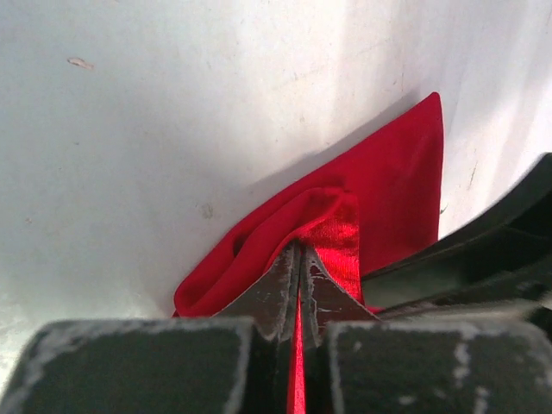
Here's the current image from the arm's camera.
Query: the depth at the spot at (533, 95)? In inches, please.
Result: 12.4
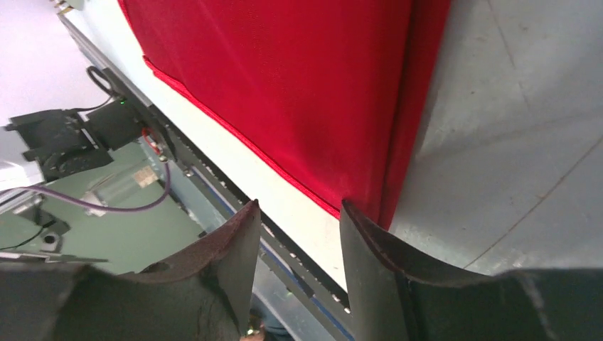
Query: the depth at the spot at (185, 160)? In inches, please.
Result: 16.5
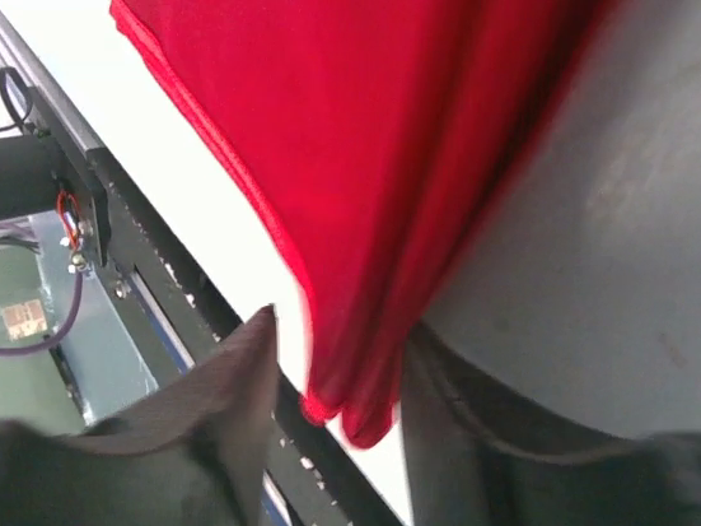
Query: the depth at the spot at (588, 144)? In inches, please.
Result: 3.8
